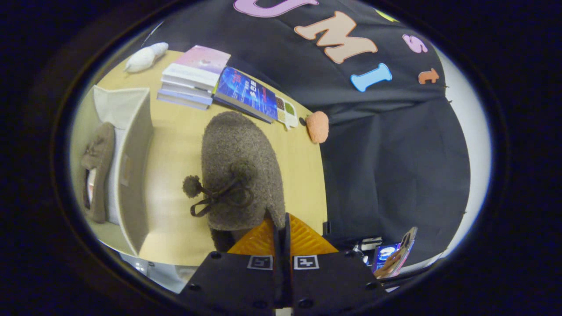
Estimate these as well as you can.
Q1. Which sits closer to the camera, the fuzzy orange toy at x=317, y=126 or the table at x=175, y=145, in this frame? Tell me briefly.
A1. That's the table.

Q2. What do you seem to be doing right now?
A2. Handling a soft grey-brown item

Q3. Compared to the spot at pixel x=316, y=253, how much farther from the lens is the spot at pixel x=292, y=121? (in millimetres) Tell me briefly.
A3. Approximately 563mm.

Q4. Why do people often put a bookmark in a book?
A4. It lets them find the page where they stopped reading.

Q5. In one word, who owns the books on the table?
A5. Unknown

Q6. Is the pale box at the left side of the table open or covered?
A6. Open at the top

